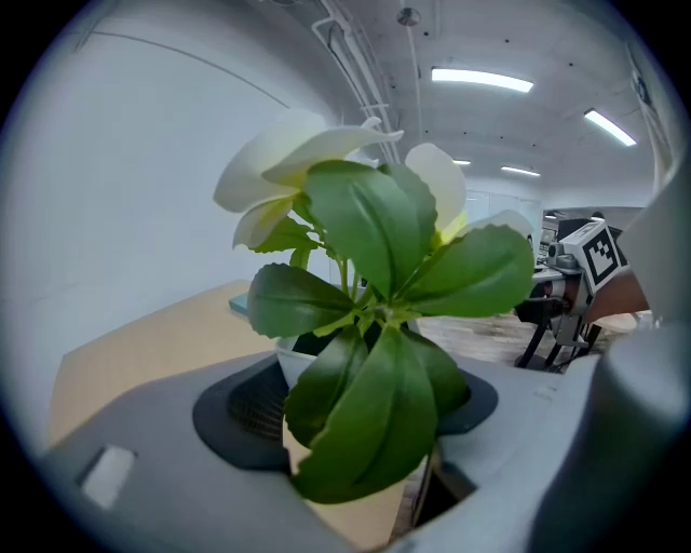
Estimate the camera's range to the spot at x=202, y=224. Use centimetres. -> approx. 64.2 centimetres
Given the spot at x=221, y=292 and the spot at x=314, y=280, return the one closer to the camera. -> the spot at x=314, y=280
Find the depth of the spot at x=230, y=262. Use centimetres. -> approx. 82.6 centimetres
